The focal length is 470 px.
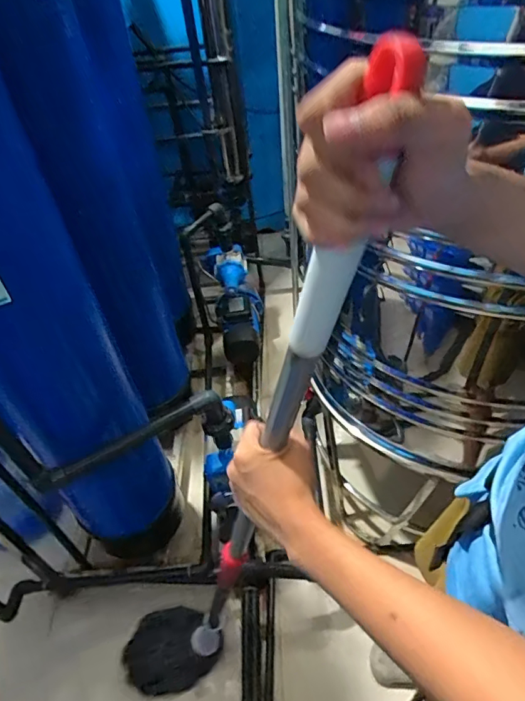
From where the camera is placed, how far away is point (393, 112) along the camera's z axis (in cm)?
20.6

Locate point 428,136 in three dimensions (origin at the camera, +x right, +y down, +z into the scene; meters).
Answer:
(0.076, -0.098, 0.215)

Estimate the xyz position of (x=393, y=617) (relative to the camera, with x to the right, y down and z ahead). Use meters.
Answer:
(0.090, 0.184, 0.322)

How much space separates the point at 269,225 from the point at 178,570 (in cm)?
165.0

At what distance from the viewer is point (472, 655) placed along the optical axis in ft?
0.952

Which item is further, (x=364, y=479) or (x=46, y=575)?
(x=364, y=479)

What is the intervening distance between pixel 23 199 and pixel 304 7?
501mm

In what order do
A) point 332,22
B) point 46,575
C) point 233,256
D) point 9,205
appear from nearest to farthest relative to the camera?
point 332,22, point 9,205, point 46,575, point 233,256

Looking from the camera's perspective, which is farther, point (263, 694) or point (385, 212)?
point (263, 694)

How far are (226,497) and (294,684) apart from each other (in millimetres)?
439

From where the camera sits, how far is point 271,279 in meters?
2.141

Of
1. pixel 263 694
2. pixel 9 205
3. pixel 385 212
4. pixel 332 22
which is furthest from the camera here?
pixel 263 694

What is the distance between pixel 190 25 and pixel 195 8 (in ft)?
0.374

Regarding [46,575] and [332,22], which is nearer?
[332,22]

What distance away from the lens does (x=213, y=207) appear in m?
1.502

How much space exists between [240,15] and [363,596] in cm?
183.8

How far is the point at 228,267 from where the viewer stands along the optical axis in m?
1.617

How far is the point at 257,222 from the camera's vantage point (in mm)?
2216

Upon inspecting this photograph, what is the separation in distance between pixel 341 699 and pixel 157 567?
1.713 ft

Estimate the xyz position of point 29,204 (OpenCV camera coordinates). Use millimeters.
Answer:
(-363, -227, 729)

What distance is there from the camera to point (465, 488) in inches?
19.67

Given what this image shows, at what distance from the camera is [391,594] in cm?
33.2

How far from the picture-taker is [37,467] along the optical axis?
822 mm
